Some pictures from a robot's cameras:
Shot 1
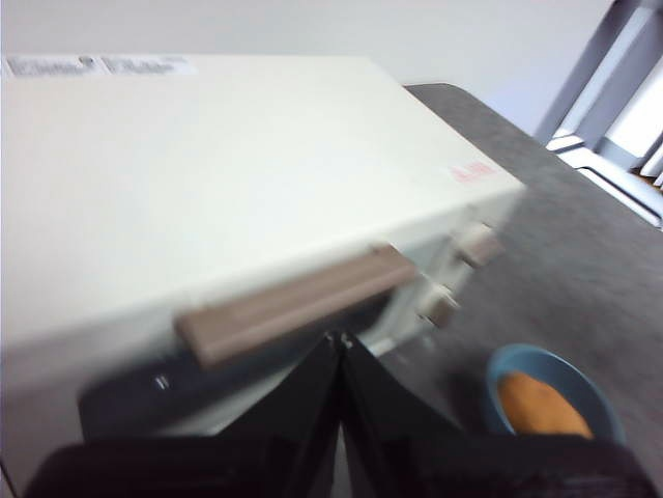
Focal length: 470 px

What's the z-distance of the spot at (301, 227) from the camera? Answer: 26.1 cm.
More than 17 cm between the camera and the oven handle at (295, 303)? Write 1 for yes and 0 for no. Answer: 1
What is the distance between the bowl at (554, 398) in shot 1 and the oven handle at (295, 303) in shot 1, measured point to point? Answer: 29.7 cm.
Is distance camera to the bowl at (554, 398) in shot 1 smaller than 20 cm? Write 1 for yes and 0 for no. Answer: 0
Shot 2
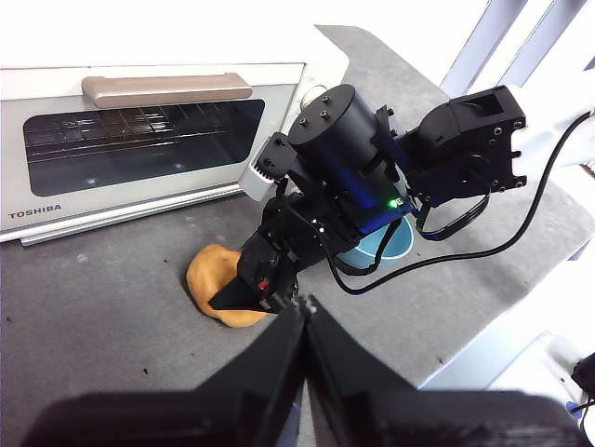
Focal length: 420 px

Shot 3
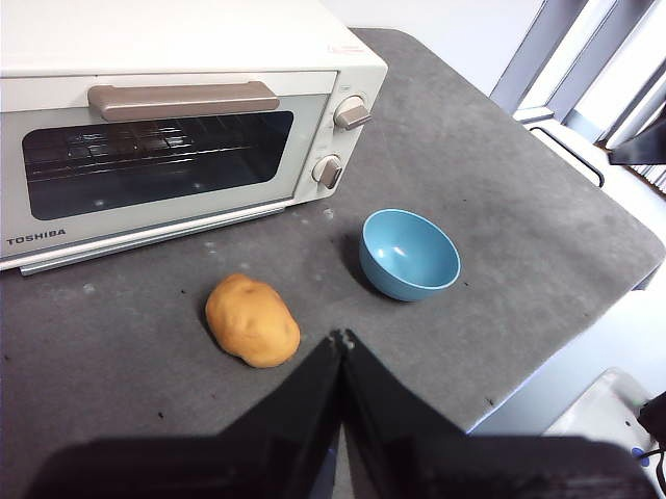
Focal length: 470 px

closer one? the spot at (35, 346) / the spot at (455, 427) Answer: The spot at (455, 427).
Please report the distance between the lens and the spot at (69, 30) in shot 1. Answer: 54.7 cm.
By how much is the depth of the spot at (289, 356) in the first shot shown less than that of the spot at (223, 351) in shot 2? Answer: 7.8 cm.
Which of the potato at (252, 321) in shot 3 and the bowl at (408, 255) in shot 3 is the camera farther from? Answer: The bowl.
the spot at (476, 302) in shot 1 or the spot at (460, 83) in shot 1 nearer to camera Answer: The spot at (476, 302) in shot 1.
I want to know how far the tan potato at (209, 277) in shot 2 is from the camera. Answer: 40.0 cm.
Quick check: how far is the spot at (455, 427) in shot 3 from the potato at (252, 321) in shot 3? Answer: 33.1 cm.
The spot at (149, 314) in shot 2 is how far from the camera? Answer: 40.8 cm.
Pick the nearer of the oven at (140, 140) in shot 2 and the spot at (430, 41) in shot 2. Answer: The oven at (140, 140) in shot 2.
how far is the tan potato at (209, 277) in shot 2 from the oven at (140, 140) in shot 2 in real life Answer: 14.3 cm.
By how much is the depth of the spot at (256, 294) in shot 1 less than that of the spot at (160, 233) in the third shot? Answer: 22.3 cm.
